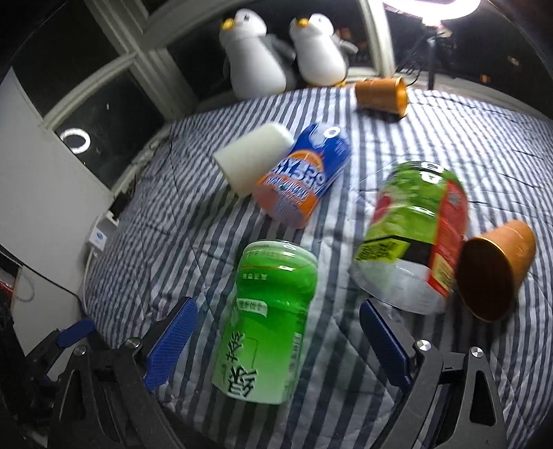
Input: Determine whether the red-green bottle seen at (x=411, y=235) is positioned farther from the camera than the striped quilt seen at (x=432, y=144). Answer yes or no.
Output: no
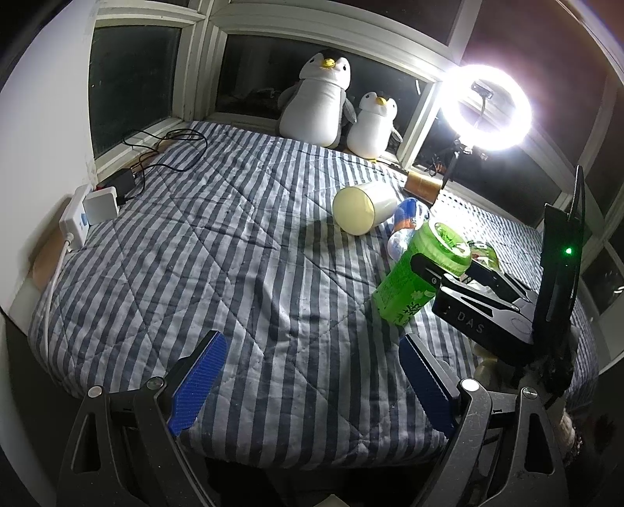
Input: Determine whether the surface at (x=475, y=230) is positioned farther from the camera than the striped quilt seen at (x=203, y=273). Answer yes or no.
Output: yes
